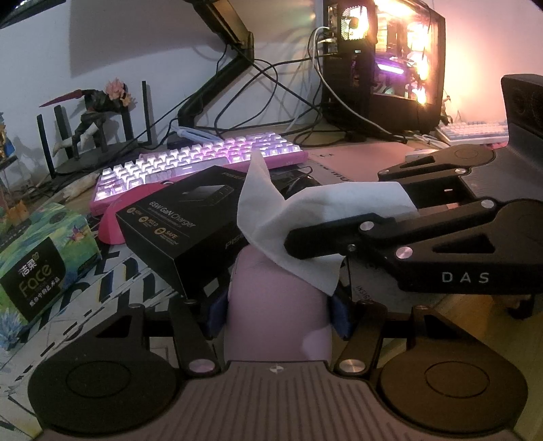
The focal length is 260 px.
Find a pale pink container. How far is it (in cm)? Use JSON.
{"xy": [278, 305], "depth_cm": 10.8}
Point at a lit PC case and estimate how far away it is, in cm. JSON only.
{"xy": [390, 64], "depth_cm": 52.8}
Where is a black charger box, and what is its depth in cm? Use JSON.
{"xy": [190, 217], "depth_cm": 18.5}
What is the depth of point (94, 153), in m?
0.43
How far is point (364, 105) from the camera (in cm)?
54.4
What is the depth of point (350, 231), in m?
0.11
